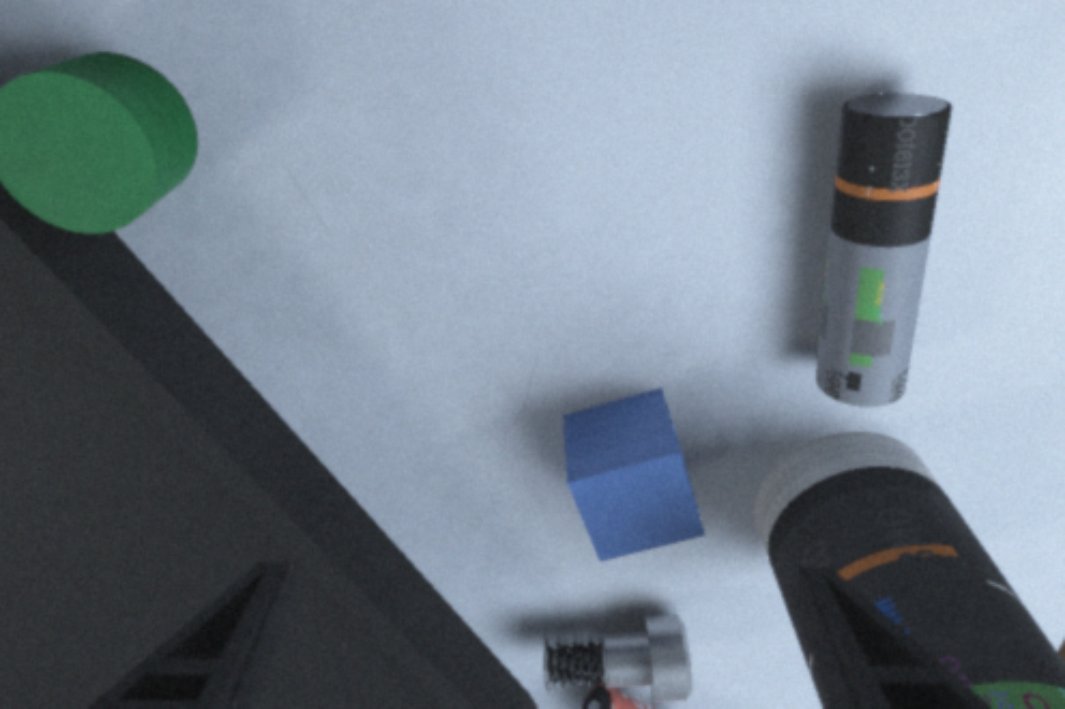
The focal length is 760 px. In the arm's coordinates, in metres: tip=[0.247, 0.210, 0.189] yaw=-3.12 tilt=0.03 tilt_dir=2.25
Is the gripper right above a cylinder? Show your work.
Cylinder: at (91, 140)
Going straight down, the gripper lands at: (538, 285)
Error right in the picture ≈ -0.088 m
Error up in the picture ≈ 0.043 m
Picture right, in the arm's axes = (cos(yaw), sin(yaw)) = (cos(-3.12), sin(-3.12)) = (-1.000, -0.022)
Picture up, in the arm's axes = (-sin(yaw), cos(yaw)) = (0.022, -1.000)
Move = error right × picture right + error up × picture up = -0.088 × (-1.000, -0.022) + 0.043 × (0.022, -1.000) = (0.089, -0.041) m
Target = tip + move = (0.247, 0.210) + (0.089, -0.041) = (0.336, 0.169) m
Distance to move = √(0.089² + (-0.041)²) = 0.098 m
Lined up (within 0.02 m)? 0.098 ≥ 0.02, so no
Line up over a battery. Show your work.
Battery: at (879, 243)
Going straight down, the gripper lands at: (538, 285)
Error right in the picture ≈ 0.072 m
Error up in the picture ≈ 0.018 m
Picture right, in the arm's axes = (cos(yaw), sin(yaw)) = (cos(-3.12), sin(-3.12)) = (-1.000, -0.022)
Picture up, in the arm's axes = (-sin(yaw), cos(yaw)) = (0.022, -1.000)
Move = error right × picture right + error up × picture up = 0.072 × (-1.000, -0.022) + 0.018 × (0.022, -1.000) = (-0.072, -0.020) m
Target = tip + move = (0.247, 0.210) + (-0.072, -0.020) = (0.175, 0.190) m
Distance to move = √((-0.072)² + (-0.020)²) = 0.075 m
Already lined up (within 0.02 m)? 0.075 ≥ 0.02, so no
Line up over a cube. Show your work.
Cube: at (630, 475)
Going straight down, the gripper lands at: (538, 285)
Error right in the picture ≈ 0.021 m
Error up in the picture ≈ -0.037 m
Picture right, in the arm's axes = (cos(yaw), sin(yaw)) = (cos(-3.12), sin(-3.12)) = (-1.000, -0.022)
Picture up, in the arm's axes = (-sin(yaw), cos(yaw)) = (0.022, -1.000)
Move = error right × picture right + error up × picture up = 0.021 × (-1.000, -0.022) + (-0.037) × (0.022, -1.000) = (-0.022, 0.037) m
Target = tip + move = (0.247, 0.210) + (-0.022, 0.037) = (0.225, 0.247) m
Distance to move = √((-0.022)² + 0.037²) = 0.043 m
Already lined up (within 0.02 m)? 0.043 ≥ 0.02, so no
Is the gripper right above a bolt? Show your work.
Bolt: at (628, 660)
Going straight down, the gripper lands at: (538, 285)
Error right in the picture ≈ 0.026 m
Error up in the picture ≈ -0.119 m
Picture right, in the arm's axes = (cos(yaw), sin(yaw)) = (cos(-3.12), sin(-3.12)) = (-1.000, -0.022)
Picture up, in the arm's axes = (-sin(yaw), cos(yaw)) = (0.022, -1.000)
Move = error right × picture right + error up × picture up = 0.026 × (-1.000, -0.022) + (-0.119) × (0.022, -1.000) = (-0.029, 0.118) m
Target = tip + move = (0.247, 0.210) + (-0.029, 0.118) = (0.218, 0.328) m
Distance to move = √((-0.029)² + 0.118²) = 0.122 m
Lined up (within 0.02 m)? 0.122 ≥ 0.02, so no
